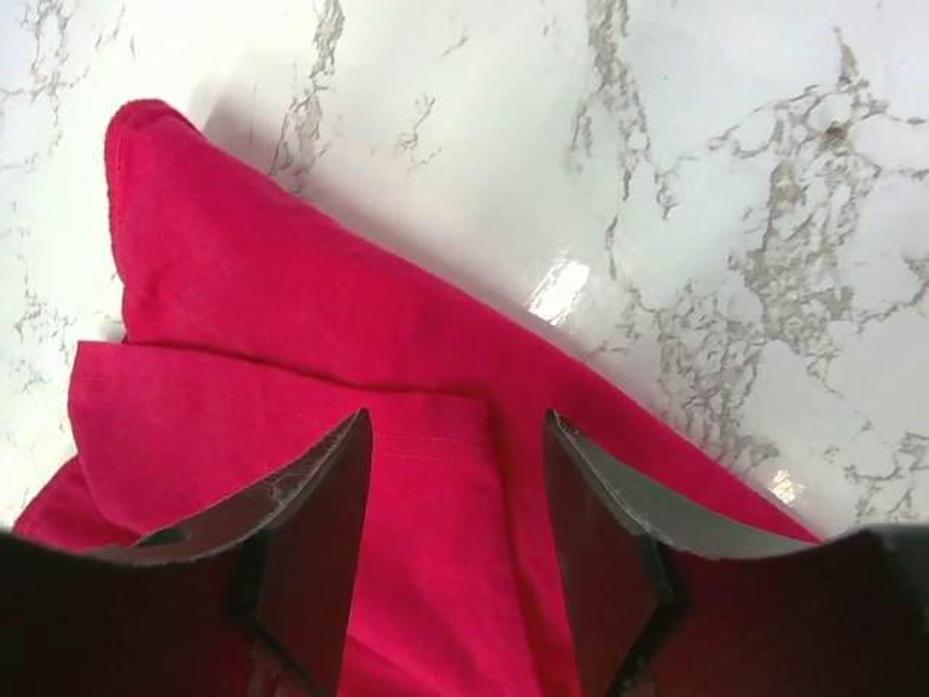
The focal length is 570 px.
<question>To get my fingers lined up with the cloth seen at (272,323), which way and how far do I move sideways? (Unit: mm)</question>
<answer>60 left</answer>
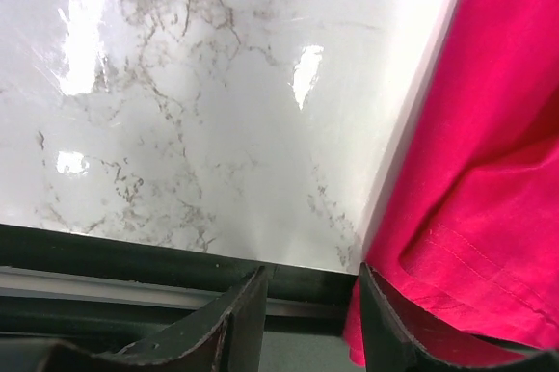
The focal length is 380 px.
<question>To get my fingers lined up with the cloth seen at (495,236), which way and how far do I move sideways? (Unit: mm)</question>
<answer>76 right</answer>
